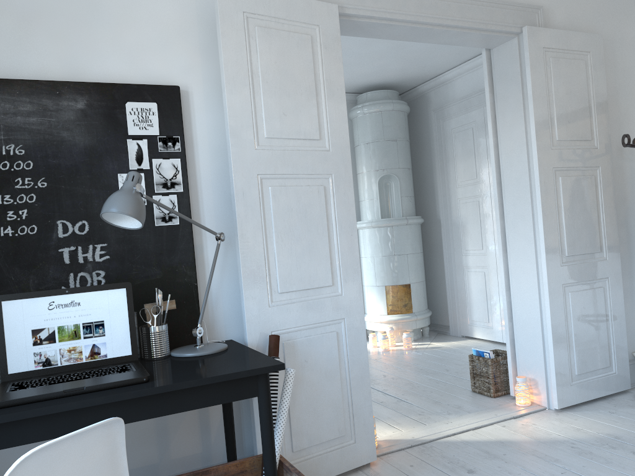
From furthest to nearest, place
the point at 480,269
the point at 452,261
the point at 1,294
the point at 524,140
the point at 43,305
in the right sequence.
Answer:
the point at 452,261 → the point at 480,269 → the point at 524,140 → the point at 1,294 → the point at 43,305

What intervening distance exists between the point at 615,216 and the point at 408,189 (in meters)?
2.61

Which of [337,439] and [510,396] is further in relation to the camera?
[510,396]

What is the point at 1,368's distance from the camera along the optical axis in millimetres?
1854

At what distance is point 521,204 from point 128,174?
2472 mm

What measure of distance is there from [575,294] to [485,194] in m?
2.17

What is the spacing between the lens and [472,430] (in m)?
3.18

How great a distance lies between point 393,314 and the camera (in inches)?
231

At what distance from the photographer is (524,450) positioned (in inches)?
111

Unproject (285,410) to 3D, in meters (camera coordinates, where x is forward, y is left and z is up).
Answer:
(2.24, 0.13, -0.66)

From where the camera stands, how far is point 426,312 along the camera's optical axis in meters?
6.00

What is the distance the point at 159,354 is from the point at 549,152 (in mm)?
2568

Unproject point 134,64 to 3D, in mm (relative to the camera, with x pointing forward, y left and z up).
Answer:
(2432, 808, 814)

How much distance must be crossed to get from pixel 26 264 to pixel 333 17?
1.84m

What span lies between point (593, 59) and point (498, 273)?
7.63ft

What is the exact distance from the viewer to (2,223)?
84.7 inches

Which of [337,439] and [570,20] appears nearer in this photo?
[337,439]

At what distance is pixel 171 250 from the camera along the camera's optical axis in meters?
2.42

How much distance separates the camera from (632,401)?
343cm

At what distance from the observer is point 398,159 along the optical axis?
592cm

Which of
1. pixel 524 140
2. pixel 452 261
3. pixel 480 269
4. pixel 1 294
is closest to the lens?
pixel 1 294

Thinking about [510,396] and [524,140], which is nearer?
[524,140]

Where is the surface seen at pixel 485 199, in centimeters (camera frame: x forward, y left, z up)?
(543, -166, 48)
